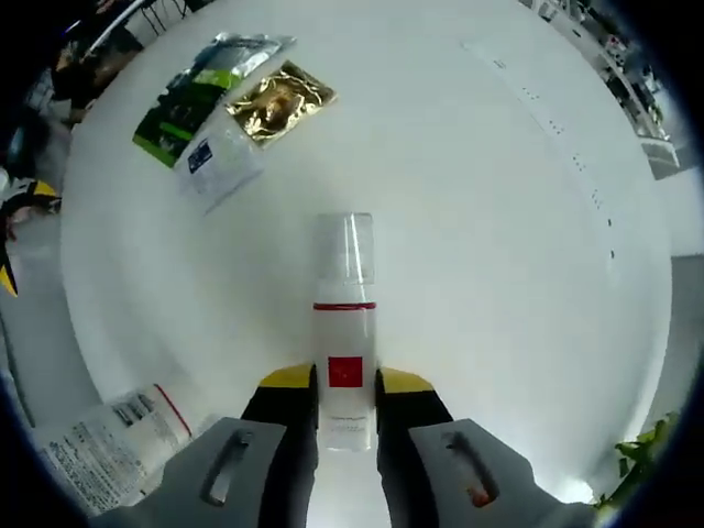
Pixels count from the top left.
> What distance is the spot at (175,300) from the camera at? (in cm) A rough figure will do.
The camera is 13 cm from the spot at (175,300).
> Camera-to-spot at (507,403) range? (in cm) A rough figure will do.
It's roughly 12 cm from the lens.
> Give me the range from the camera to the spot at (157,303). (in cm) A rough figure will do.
Close to 13 cm.
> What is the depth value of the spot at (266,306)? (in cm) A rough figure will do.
Estimated at 13 cm.
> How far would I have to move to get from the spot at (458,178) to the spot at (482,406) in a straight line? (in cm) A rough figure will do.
That's roughly 16 cm.
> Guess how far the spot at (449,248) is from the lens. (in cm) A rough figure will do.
Estimated at 13 cm.
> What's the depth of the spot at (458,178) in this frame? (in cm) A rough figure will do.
Close to 13 cm.
